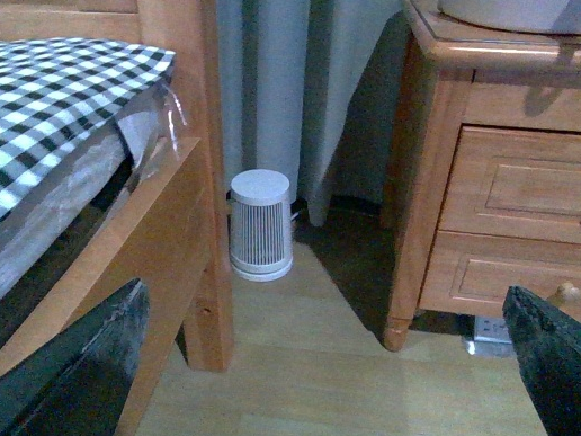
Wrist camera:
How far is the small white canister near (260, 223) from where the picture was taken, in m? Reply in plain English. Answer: The distance between the lens and the small white canister near (260, 223) is 0.832 metres.
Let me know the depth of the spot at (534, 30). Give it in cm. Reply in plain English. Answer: The spot at (534, 30) appears at a camera distance of 47.6 centimetres.
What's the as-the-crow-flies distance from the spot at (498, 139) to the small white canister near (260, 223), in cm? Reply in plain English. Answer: Taking depth into account, the spot at (498, 139) and the small white canister near (260, 223) are 45.1 centimetres apart.
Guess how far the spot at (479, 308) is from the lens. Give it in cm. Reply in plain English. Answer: The depth of the spot at (479, 308) is 63.3 centimetres.
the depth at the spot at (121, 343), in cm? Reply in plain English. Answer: The estimated depth of the spot at (121, 343) from the camera is 9.0 centimetres.
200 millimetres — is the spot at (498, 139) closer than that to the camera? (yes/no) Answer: No.
